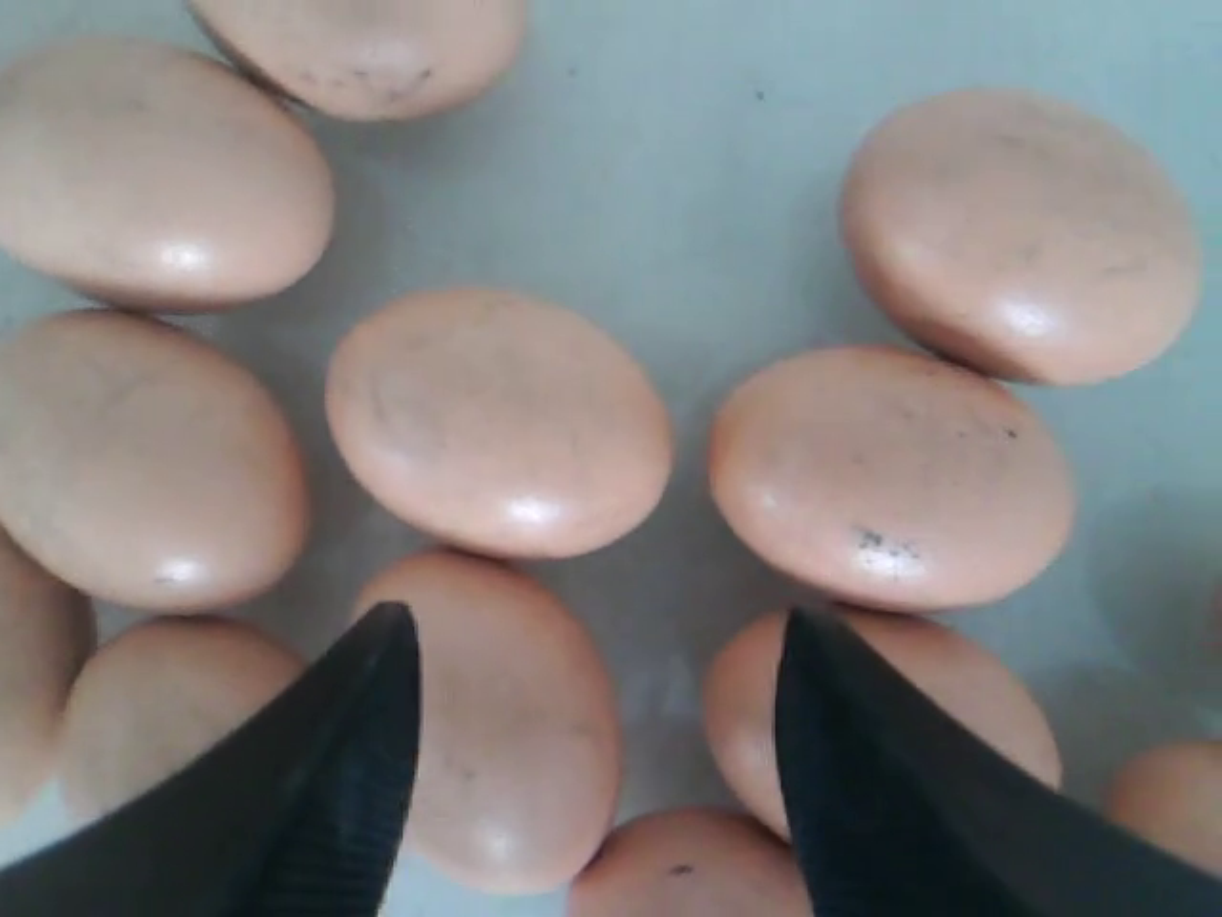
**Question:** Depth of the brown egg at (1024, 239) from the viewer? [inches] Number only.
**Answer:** 5

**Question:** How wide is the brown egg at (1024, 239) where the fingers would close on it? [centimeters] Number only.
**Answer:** 6

